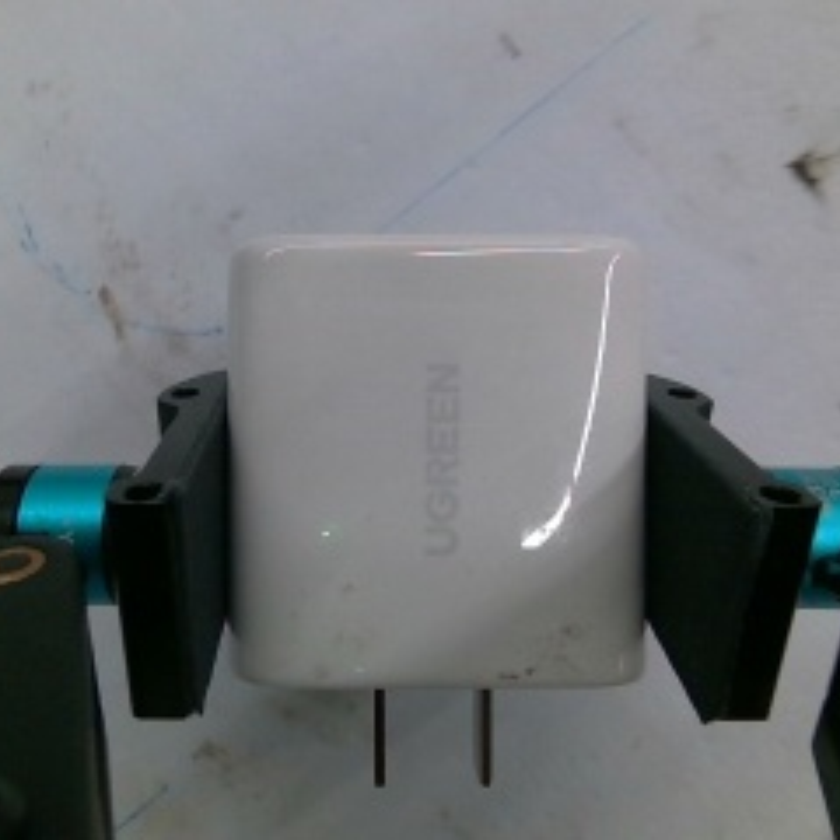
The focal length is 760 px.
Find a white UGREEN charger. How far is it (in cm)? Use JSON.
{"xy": [390, 568], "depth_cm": 8.7}
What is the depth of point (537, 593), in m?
0.09
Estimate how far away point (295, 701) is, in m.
0.13
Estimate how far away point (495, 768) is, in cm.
12.4
